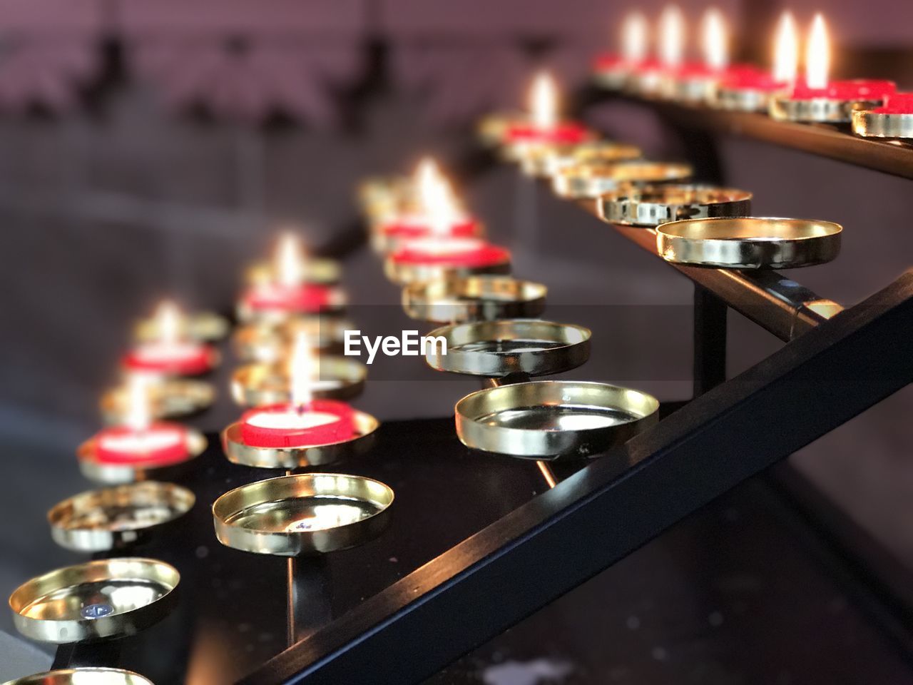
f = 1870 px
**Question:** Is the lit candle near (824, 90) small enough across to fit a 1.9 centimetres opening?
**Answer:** no

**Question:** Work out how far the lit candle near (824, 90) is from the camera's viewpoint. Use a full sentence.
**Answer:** Measured from the camera, the lit candle near (824, 90) is 65.9 centimetres away.

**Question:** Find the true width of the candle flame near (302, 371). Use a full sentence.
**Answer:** To fit around the candle flame near (302, 371), the fingers should spread 0.8 centimetres.

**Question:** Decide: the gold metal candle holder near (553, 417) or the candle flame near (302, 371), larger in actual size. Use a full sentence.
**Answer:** Of the gold metal candle holder near (553, 417) and the candle flame near (302, 371), the object with the longer maximum extent is the gold metal candle holder.

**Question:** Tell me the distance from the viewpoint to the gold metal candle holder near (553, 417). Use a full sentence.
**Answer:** The gold metal candle holder near (553, 417) lies at roughly 55.8 centimetres from the camera.

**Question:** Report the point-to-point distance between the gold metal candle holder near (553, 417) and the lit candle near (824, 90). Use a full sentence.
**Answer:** A string stretched from the gold metal candle holder near (553, 417) to the lit candle near (824, 90) would measure 18.1 centimetres.

